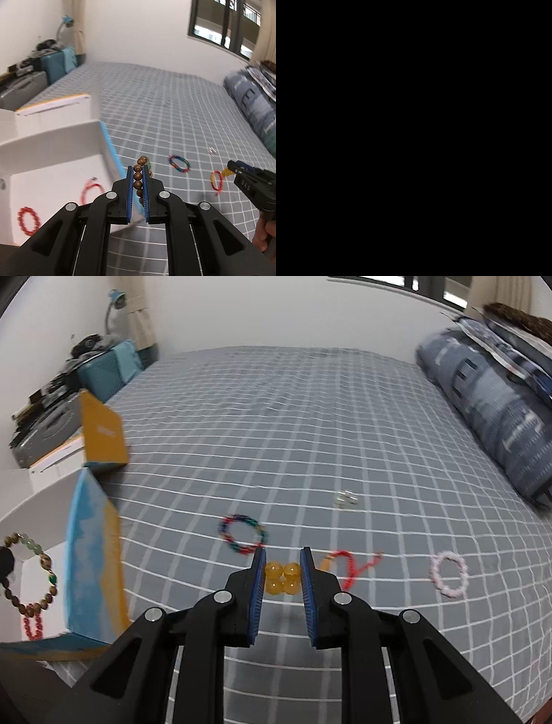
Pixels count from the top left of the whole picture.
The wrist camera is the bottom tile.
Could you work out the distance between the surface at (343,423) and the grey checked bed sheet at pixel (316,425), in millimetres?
74 millimetres or so.
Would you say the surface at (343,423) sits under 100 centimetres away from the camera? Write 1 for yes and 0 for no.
1
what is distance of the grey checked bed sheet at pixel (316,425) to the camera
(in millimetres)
I'd say 508 millimetres.
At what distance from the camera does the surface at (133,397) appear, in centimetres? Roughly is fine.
74 centimetres or so.
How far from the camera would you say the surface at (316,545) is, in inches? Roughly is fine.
I'd say 11 inches.
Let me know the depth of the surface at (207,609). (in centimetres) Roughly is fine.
I'd say 7 centimetres.
